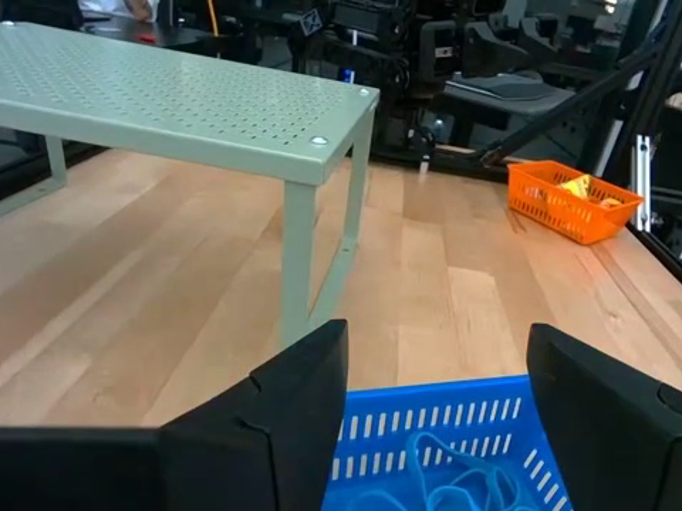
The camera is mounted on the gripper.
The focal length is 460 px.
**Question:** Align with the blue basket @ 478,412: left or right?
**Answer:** Right

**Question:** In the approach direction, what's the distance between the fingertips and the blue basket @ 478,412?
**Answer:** 125 millimeters

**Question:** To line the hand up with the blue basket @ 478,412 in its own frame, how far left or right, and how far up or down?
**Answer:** Right by 40 millimeters, then down by 118 millimeters

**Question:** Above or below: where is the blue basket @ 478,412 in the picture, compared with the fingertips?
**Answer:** Below

